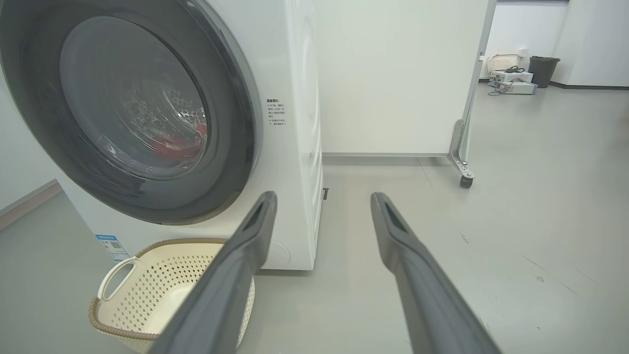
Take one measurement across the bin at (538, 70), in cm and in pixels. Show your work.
Real span ≈ 26.2 cm
Edge pixels: (528, 69), (553, 73)
Apparent span = √((553 − 528)² + (73 − 69)²) = 25 px
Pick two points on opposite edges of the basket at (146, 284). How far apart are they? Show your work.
Real span ≈ 22.3 cm
Edge pixels: (111, 335), (179, 239)
Apparent span = √((179 − 111)² + (335 − 239)²) = 118 px
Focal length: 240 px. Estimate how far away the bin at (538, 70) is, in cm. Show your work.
Distance = focal length × real span ÷ apparent span = 240 × 26.2 ÷ 25 = 251.5 cm
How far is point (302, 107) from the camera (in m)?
0.464
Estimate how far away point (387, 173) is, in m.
1.086
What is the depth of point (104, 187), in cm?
40.7
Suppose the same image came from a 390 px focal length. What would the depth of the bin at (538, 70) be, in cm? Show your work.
Distance = focal length × real span ÷ apparent span = 390 × 26.2 ÷ 25 = 408.7 cm
